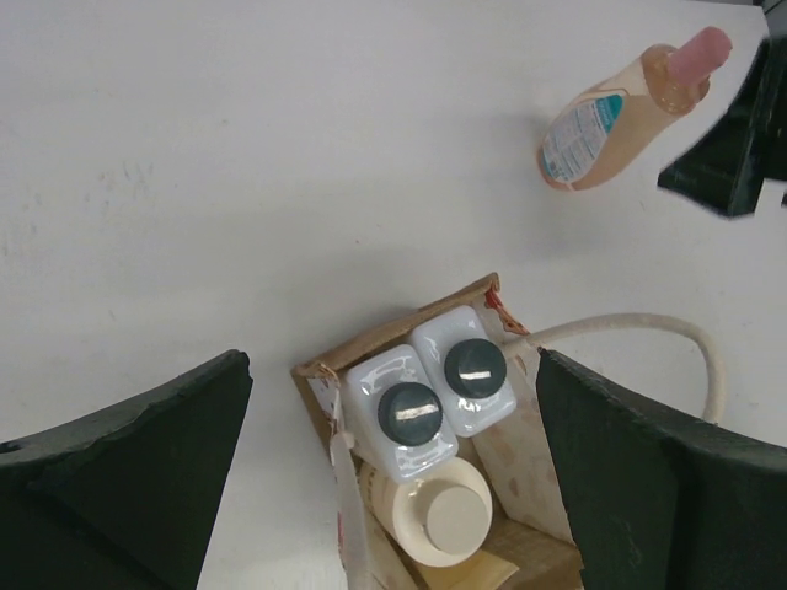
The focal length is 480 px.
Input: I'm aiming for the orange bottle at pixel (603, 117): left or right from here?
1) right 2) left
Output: 1
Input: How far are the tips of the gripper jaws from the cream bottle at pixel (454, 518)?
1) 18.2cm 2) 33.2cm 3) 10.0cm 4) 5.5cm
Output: 1
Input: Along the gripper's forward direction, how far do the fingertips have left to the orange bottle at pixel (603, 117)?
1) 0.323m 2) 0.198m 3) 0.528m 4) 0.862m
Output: 1
